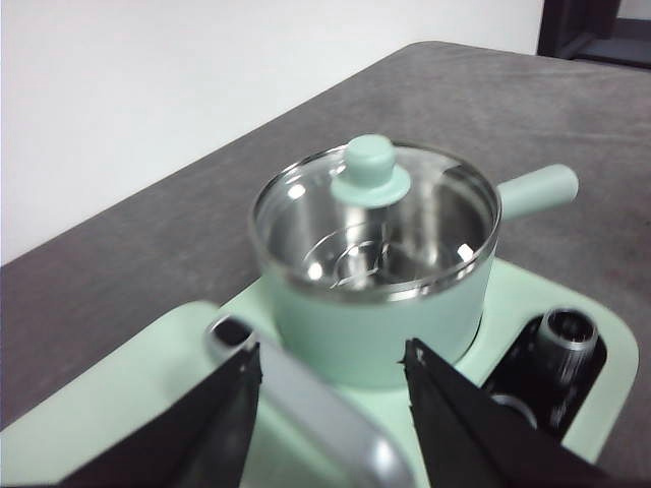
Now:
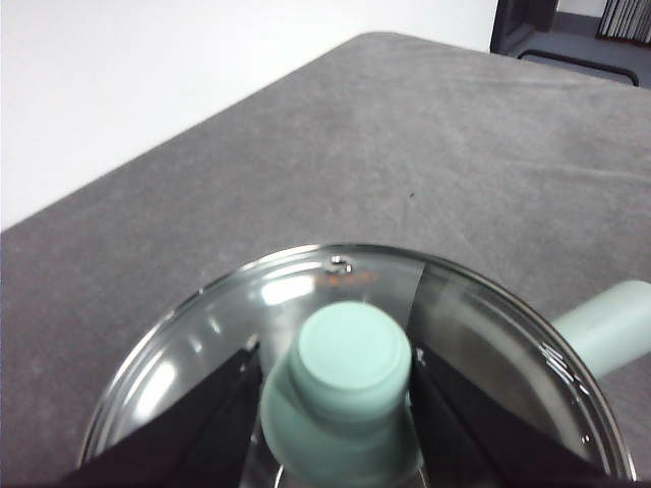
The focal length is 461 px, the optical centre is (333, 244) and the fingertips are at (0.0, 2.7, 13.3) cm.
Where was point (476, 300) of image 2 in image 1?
[456, 172]
